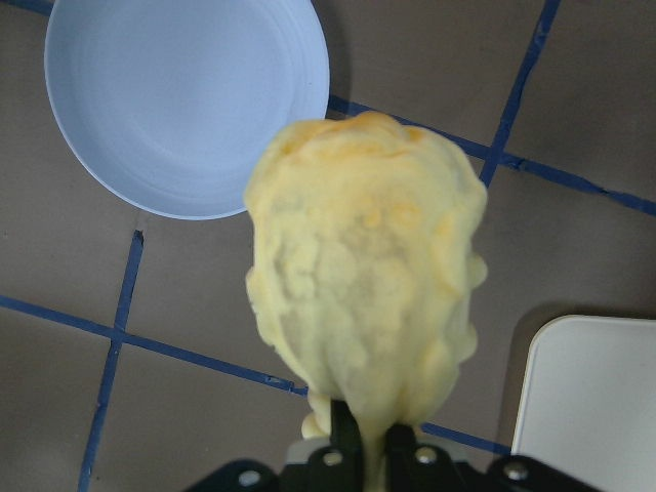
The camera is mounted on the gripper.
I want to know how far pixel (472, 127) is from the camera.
Around 14.1in.

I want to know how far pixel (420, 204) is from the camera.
Around 5.6in.

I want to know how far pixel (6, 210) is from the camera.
Around 15.1in.

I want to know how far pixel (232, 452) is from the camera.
Around 16.9in.

